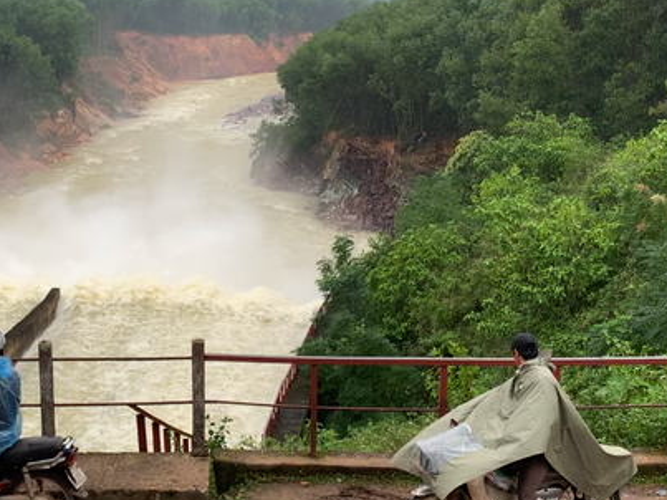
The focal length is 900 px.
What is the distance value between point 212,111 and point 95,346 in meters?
51.8

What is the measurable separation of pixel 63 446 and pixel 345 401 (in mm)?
10036

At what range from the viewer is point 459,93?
1534 inches

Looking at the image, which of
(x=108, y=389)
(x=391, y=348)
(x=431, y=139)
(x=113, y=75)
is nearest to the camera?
(x=391, y=348)

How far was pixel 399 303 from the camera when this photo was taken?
64.4 ft

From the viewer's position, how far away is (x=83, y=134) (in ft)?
201

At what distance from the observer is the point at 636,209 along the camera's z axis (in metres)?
15.1

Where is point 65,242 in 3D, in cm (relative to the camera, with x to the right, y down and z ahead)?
(-1062, -30, 3522)

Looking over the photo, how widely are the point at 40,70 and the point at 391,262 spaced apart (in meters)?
41.7

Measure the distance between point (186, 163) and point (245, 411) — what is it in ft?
121

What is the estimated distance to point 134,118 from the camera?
71333 millimetres

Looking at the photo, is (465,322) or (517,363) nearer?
(517,363)

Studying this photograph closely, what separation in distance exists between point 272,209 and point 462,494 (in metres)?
38.8

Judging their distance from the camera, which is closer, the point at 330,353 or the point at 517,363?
the point at 517,363

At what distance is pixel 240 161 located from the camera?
56.3 meters

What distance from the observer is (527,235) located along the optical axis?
16121mm

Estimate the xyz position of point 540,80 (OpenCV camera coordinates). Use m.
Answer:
(7.21, -5.93, 32.10)

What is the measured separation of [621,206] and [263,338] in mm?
11886

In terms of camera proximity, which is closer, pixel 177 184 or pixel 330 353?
pixel 330 353

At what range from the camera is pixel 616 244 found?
15.3 metres

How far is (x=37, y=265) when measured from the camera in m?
31.2

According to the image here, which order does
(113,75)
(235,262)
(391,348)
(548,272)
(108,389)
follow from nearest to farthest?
1. (548,272)
2. (391,348)
3. (108,389)
4. (235,262)
5. (113,75)

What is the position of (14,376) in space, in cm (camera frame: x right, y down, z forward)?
(-211, 83, 583)
